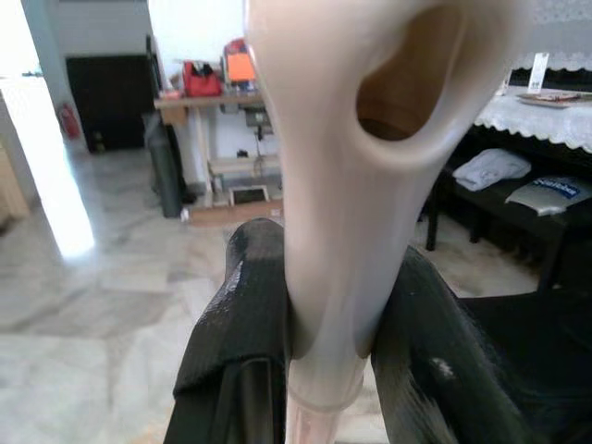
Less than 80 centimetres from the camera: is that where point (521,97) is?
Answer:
nope
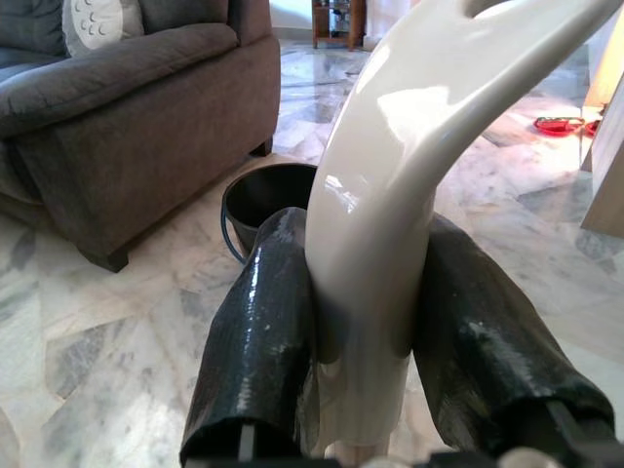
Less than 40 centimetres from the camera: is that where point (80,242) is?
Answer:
nope
